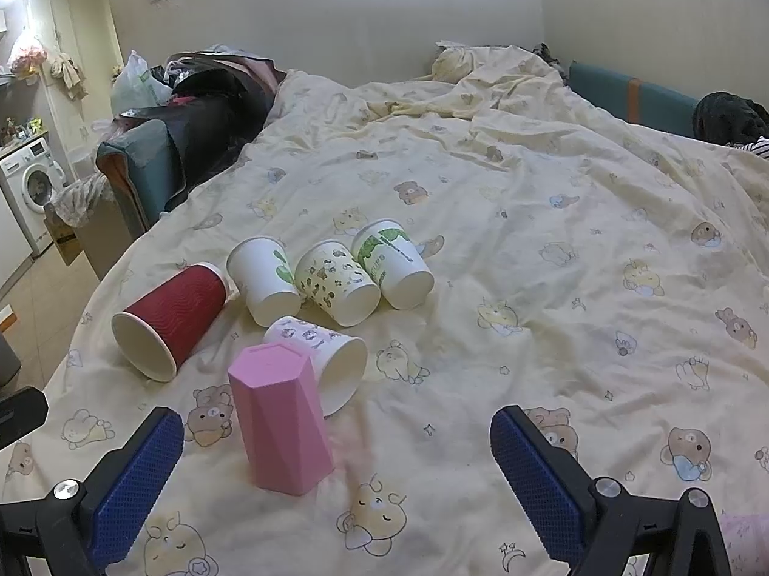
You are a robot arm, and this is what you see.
[request] If only the left half of the picture were blacked out, would the washing machine at (29, 175) be mostly blacked out too?
[reply] yes
[request] If the red ribbed paper cup at (161, 328) were turned to face the patterned cup at (332, 279), would it be facing to the right or left in the photo?
[reply] right
[request] When shrinking the frame from the left edge only, which survives the crop longest, the red ribbed paper cup at (161, 328) or the patterned cup at (332, 279)?
[reply] the patterned cup
[request] Cropping in from just one edge, from which edge, top or bottom, would the patterned cup at (332, 279) survive longer than the pink hexagonal cup at (272, 378)?
[reply] bottom
[request] Of the two upright gridlines in a rule-of-thirds overlay, which one, right or left, is more distant from the washing machine at (29, 175)?
[reply] right
